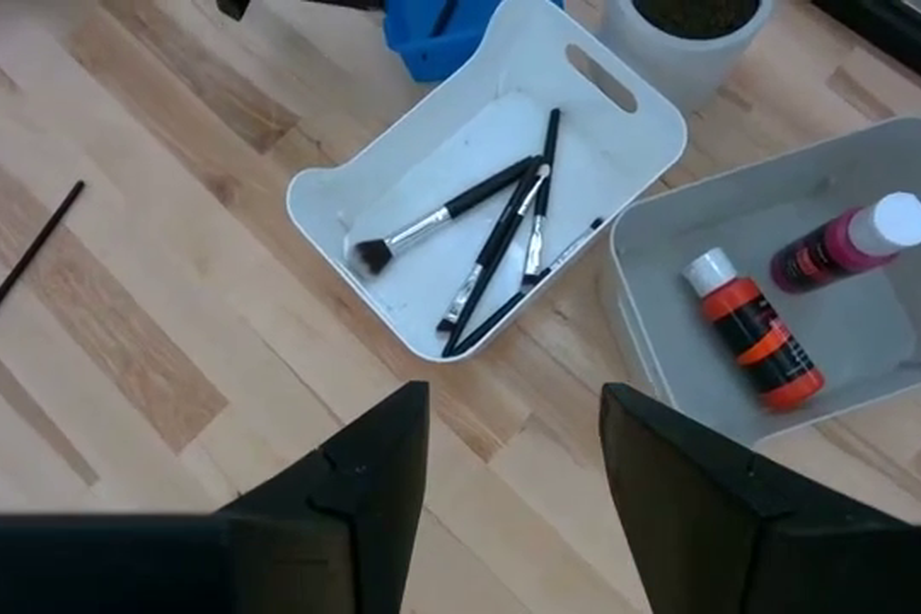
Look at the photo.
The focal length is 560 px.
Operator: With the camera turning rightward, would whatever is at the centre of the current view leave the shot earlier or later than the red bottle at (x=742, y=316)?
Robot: earlier
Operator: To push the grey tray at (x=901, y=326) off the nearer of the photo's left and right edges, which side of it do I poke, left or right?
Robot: left
